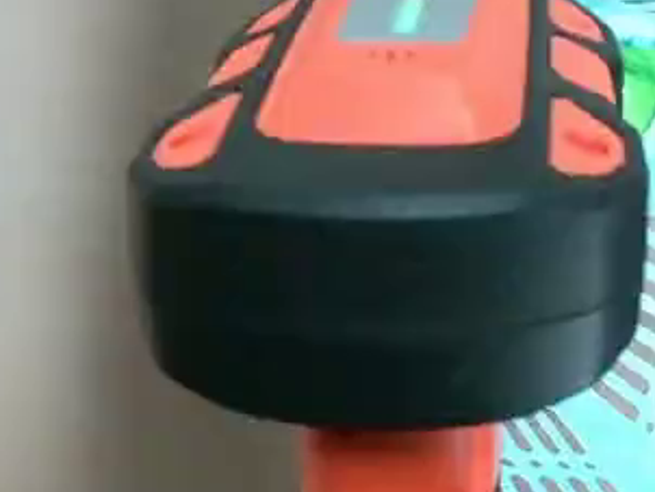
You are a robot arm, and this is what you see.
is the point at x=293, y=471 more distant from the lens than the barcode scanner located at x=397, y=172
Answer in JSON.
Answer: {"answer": true}
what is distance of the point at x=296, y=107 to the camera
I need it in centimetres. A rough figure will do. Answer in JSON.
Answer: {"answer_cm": 11}
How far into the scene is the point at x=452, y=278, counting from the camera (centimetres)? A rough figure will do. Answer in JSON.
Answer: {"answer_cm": 9}
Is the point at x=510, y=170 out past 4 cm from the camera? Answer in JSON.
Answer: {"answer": true}
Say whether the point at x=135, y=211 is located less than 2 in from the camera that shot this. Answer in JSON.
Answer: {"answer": false}
